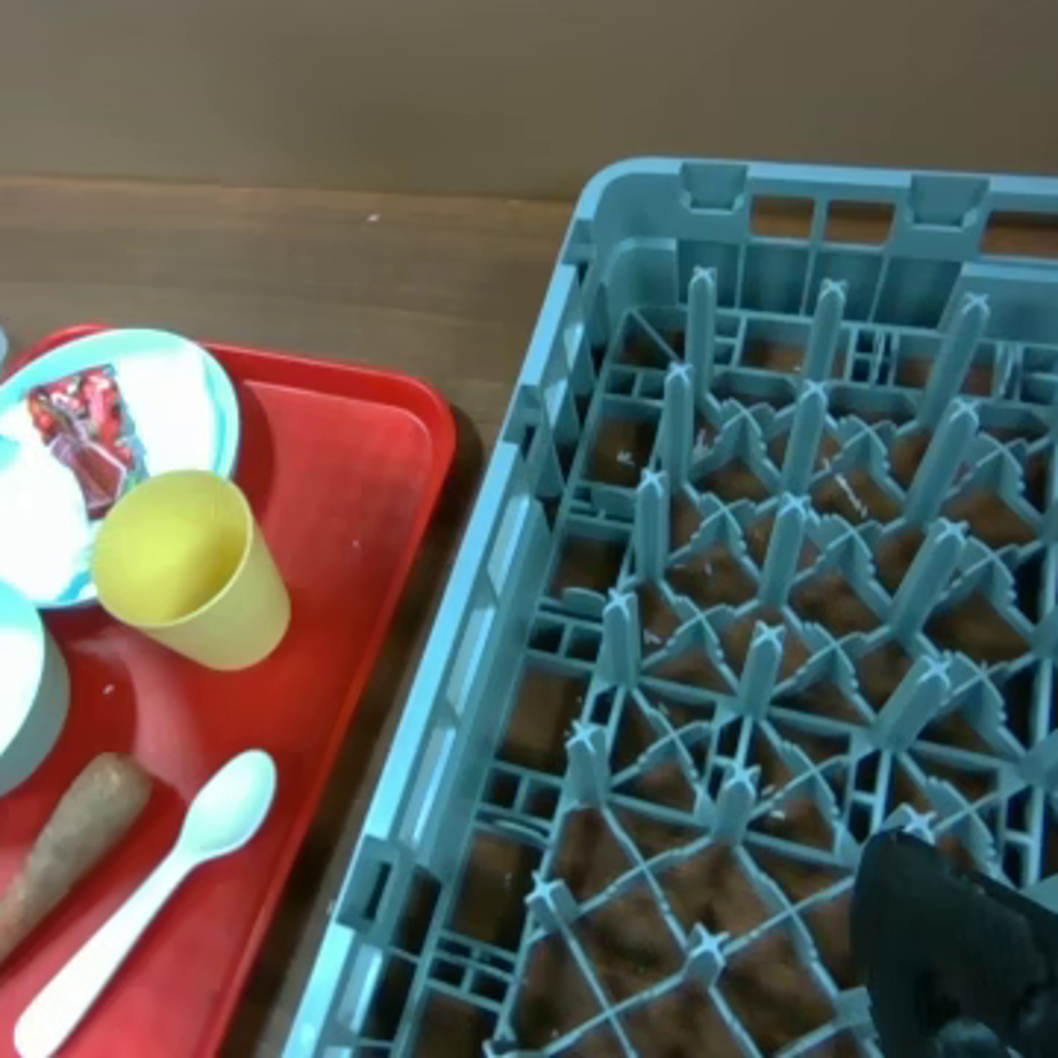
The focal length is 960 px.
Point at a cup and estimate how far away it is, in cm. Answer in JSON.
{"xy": [204, 559], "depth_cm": 44.7}
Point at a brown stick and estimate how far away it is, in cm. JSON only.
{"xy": [104, 797], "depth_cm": 42.1}
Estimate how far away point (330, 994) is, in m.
0.29
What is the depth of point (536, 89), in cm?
52.1
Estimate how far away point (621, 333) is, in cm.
50.2
